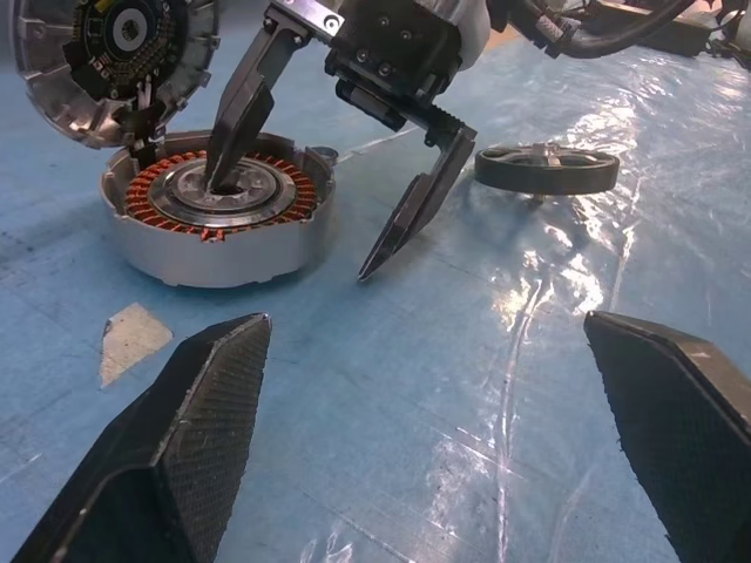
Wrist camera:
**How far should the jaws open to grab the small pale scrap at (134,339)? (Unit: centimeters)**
My estimate is 2.4 centimeters.

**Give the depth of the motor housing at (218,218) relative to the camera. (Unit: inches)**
The motor housing at (218,218) sits about 7.0 inches away.

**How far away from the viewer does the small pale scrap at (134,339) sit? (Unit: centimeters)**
Looks like 16.7 centimeters.

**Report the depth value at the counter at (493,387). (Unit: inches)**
6.6 inches or so.

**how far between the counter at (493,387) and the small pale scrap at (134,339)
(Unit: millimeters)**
~132 millimeters

